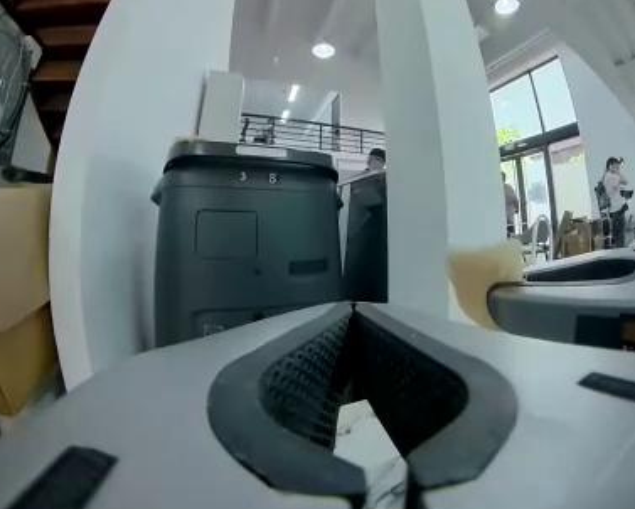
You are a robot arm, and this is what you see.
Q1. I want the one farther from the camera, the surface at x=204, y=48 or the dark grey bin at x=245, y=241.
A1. The surface at x=204, y=48.

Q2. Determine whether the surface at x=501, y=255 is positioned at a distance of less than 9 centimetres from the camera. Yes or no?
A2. No.

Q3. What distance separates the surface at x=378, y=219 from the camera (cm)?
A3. 100.0 centimetres.

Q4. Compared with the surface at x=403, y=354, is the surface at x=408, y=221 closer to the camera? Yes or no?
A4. No.

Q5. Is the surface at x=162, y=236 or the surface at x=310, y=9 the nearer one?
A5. The surface at x=162, y=236.

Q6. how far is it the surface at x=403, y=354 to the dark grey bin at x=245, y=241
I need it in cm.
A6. 65.0 centimetres.

